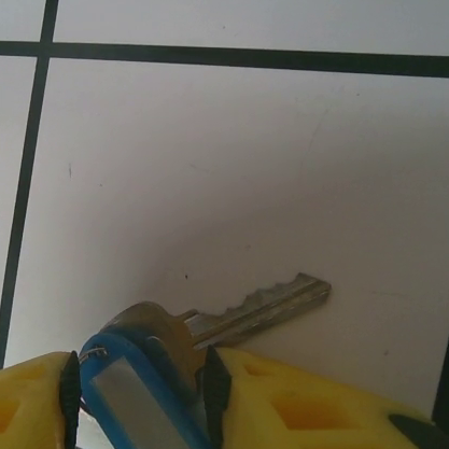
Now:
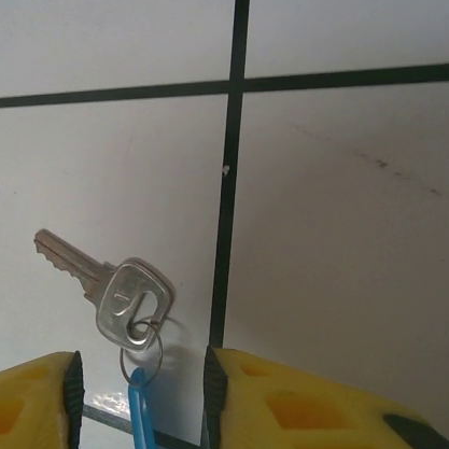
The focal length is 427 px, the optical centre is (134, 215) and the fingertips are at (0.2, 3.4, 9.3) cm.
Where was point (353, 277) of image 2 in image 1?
out of view
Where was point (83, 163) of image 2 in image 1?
[229, 154]
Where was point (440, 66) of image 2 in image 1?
out of view
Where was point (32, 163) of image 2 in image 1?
[136, 145]
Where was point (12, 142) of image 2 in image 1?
[102, 111]
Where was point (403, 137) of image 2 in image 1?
out of view
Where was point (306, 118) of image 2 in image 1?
out of view
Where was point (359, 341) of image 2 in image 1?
out of view
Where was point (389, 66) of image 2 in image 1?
out of view
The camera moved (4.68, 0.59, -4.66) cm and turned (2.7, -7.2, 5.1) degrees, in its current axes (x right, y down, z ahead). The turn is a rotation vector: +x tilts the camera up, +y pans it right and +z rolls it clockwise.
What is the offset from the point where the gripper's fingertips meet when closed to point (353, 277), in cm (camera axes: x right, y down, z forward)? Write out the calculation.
Match in image 1: out of view, so can't triangulate
Estimated depth ≈ 9.8 cm
Right of the camera = (x − centre x) × depth / focal length = (353 − 134) × 9.8 / 427 = 5.0 cm
Down from the camera = (y − centre y) × depth / focal length = (277 − 215) × 9.8 / 427 = 1.4 cm
Offset = (right, down, depth) − fingertips = (5.0, 1.4, 9.8) − (0.2, 3.4, 9.3) = (4.8, -2.0, 0.5) cm
Would the fingertips close on that exact spot? maybe
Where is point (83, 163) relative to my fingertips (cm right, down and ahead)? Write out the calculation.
Match in image 1: (229, 154)
Lens distortion: small
Without the rotation = (229, 154) rotated by (-2.7, 7.2, -5.1) degrees = (281, 162)
Shift in x = 281 − 83 = 198 px
Pixels from centre = 281 − 134 = 147 px
Depth = (focal length × move right − pixels from centre × move ahead) / shift = (427 × 4.68 − 147 × (-4.66)) / 198 = (1998.36 − (-685.02)) / 198 = 2683.38 / 198 = 13.6 cm
Right of the camera = (x − centre x) × depth / focal length = (83 − 134) × 13.6 / 427 = -1.6 cm
Down from the camera = (y − centre y) × depth / focal length = (163 − 215) × 13.6 / 427 = -1.7 cm
Offset = (right, down, depth) − fingertips = (-1.6, -1.7, 13.6) − (0.2, 3.4, 9.3) = (-1.8, -5.1, 4.3) cm
Would the fingertips close on that exact spot? no
